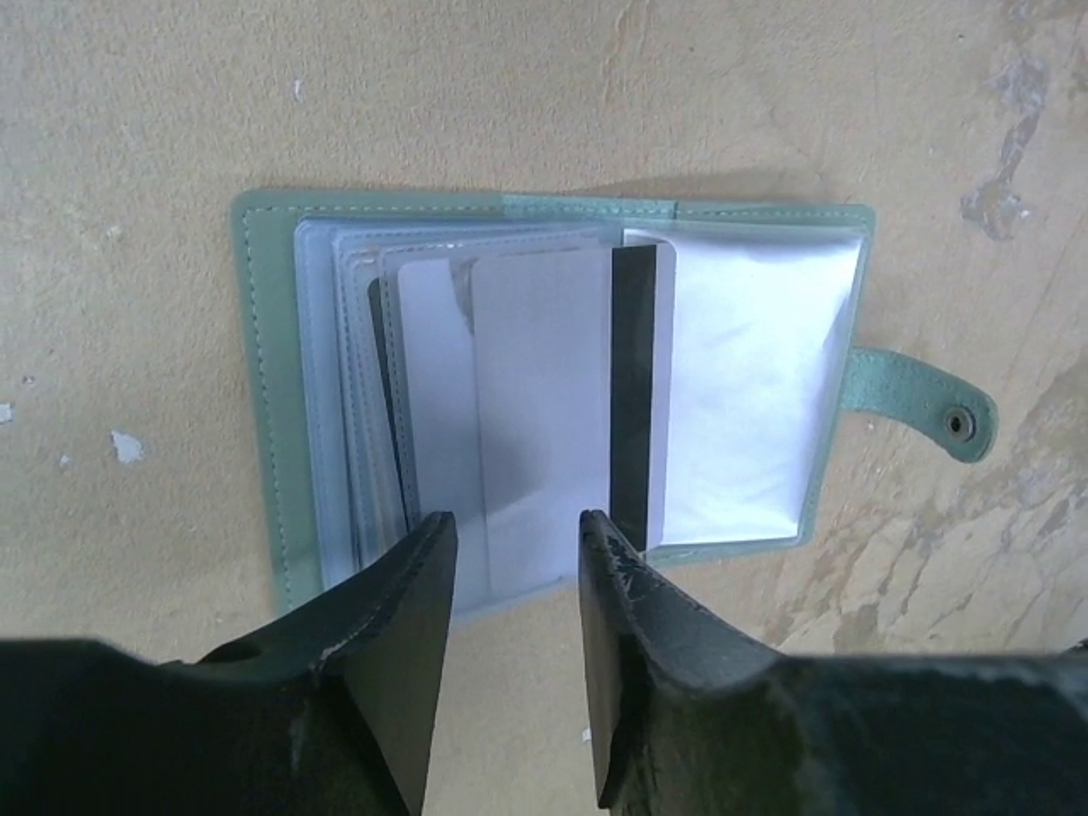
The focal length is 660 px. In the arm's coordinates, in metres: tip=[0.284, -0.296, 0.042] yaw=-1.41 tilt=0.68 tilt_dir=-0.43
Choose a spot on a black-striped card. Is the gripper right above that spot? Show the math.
Black-striped card: at (544, 391)
Going straight down, the gripper lands at: (495, 502)
Gap right in the image ≈ 0.012 m
Gap up in the image ≈ 0.026 m
Image right, in the arm's axes = (cos(yaw), sin(yaw)) = (cos(-1.41), sin(-1.41)) = (0.160, -0.987)
Image up, in the arm's axes = (-sin(yaw), cos(yaw)) = (0.987, 0.160)
Move = gap right · image right + gap up · image up = 0.012 · (0.160, -0.987) + 0.026 · (0.987, 0.160) = (0.028, -0.008) m
Goal = tip + move = (0.284, -0.296) + (0.028, -0.008) = (0.312, -0.304) m
Length of the move = √(0.028² + (-0.008)²) = 0.029 m
Lined up (within 0.02 m)? 0.029 ≥ 0.02, so no
